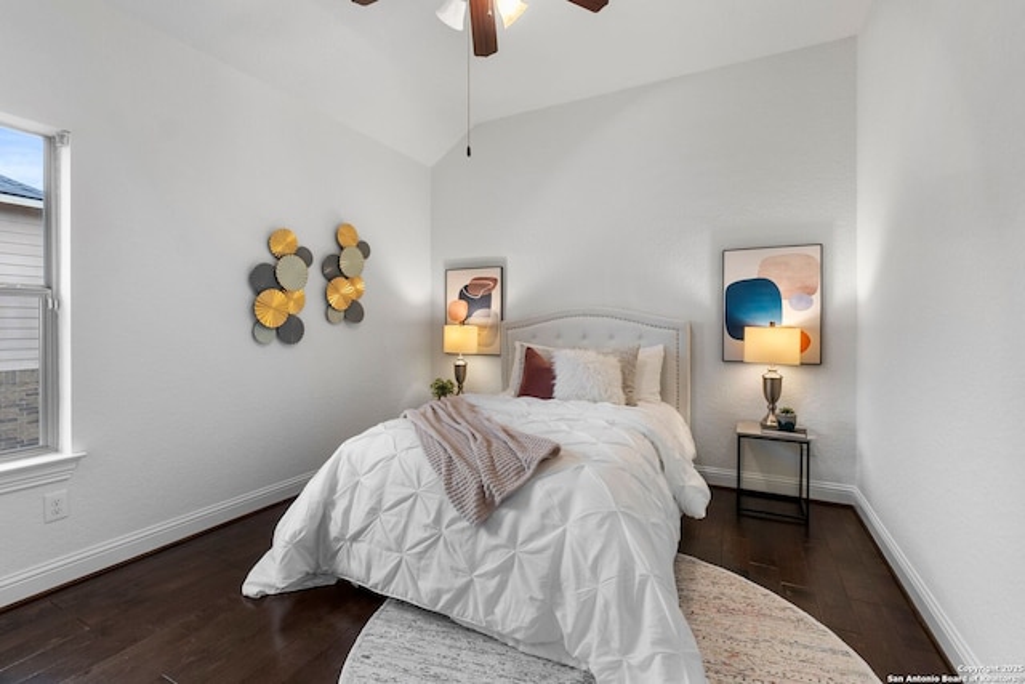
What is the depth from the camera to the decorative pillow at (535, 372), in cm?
330.1
